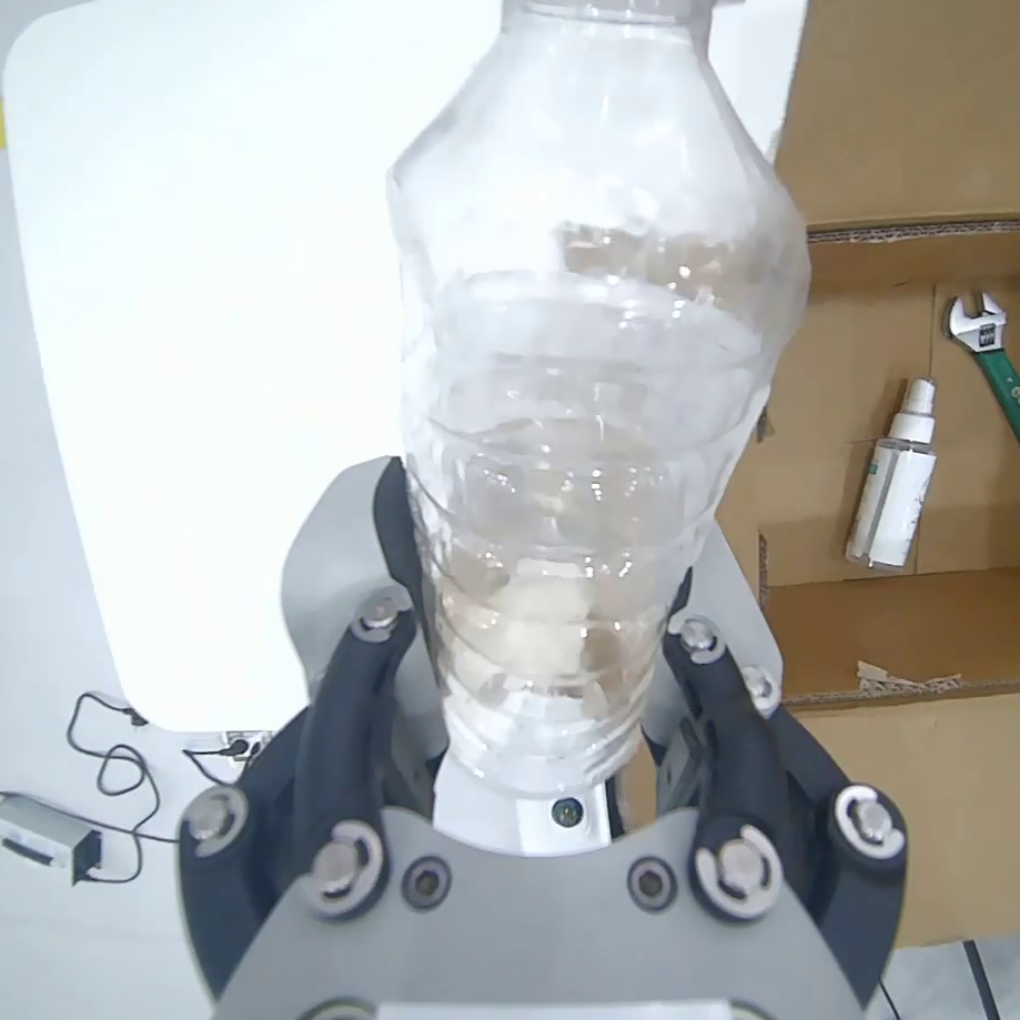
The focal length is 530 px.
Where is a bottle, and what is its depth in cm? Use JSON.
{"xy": [902, 461], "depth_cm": 34.4}
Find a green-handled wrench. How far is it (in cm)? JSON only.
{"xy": [981, 334], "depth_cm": 34.6}
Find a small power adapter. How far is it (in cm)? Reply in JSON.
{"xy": [44, 835], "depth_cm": 119.3}
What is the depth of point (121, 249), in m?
0.38
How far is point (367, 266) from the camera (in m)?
0.38
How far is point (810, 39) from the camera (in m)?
0.15
